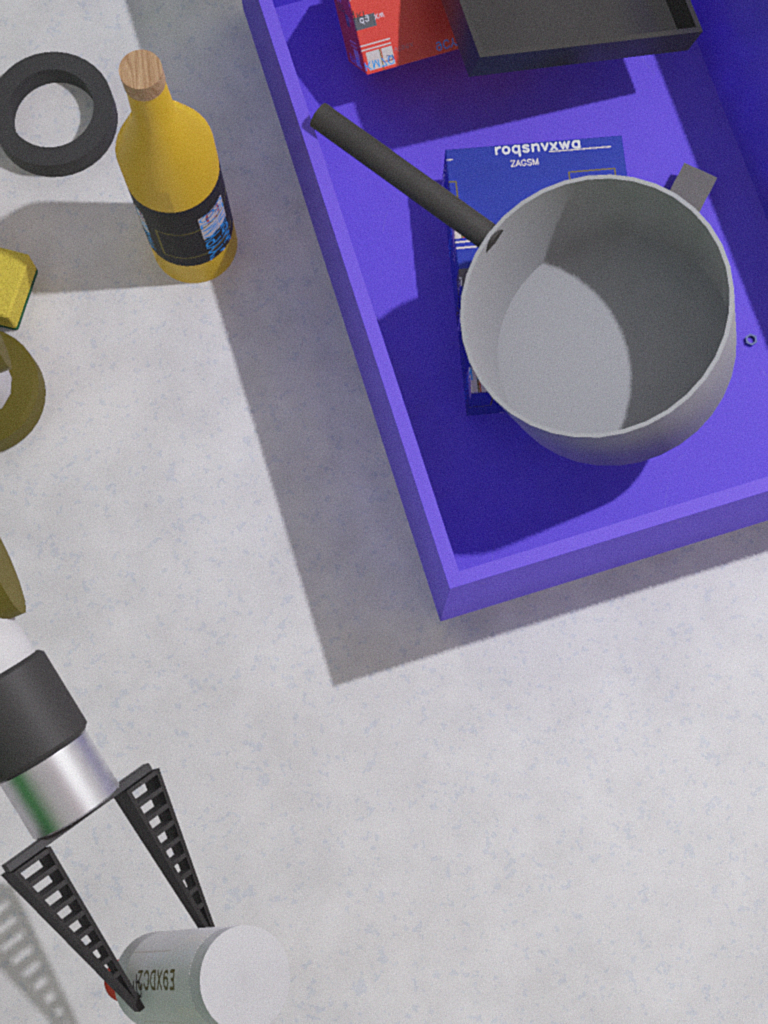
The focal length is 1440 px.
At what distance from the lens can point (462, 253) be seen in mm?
1206

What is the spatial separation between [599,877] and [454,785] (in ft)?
0.453

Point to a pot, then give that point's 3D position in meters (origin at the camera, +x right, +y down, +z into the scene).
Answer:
(585, 306), at (0.164, -0.167, 1.167)

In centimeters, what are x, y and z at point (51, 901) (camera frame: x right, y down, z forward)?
(-26.8, 31.4, 116.0)

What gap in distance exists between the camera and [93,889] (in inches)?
45.73

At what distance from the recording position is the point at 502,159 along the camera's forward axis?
1.224 m

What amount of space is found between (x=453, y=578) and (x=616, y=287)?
0.293 meters

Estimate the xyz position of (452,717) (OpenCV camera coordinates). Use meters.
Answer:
(0.057, 0.171, 1.192)

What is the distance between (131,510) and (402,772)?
32.0 cm

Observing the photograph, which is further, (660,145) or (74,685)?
(660,145)

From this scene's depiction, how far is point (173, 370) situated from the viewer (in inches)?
49.47

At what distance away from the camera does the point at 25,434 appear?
4.048 ft

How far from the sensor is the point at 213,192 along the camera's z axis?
1.137m

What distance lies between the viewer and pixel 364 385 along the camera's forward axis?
1.252 metres

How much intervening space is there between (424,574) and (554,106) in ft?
1.472

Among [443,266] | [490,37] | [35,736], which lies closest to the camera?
[35,736]

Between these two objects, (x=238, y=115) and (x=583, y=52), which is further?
(x=238, y=115)

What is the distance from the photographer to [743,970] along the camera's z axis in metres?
1.150
